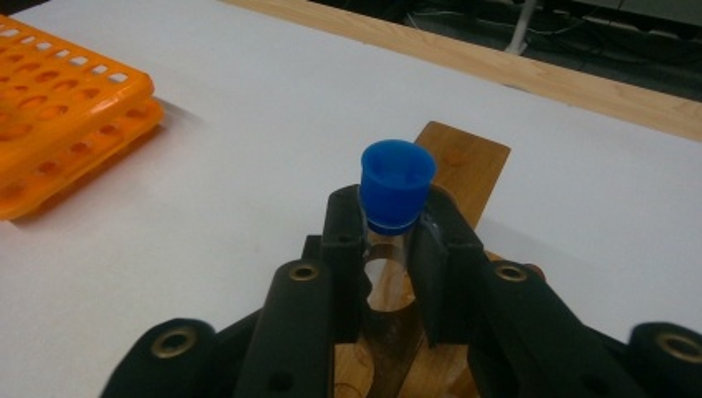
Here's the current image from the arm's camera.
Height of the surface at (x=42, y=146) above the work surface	44 millimetres
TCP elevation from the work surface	91 millimetres
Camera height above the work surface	182 millimetres
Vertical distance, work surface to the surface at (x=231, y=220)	0 millimetres
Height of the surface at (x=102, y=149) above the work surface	19 millimetres
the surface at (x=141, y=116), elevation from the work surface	23 millimetres
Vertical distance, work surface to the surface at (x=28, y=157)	43 millimetres
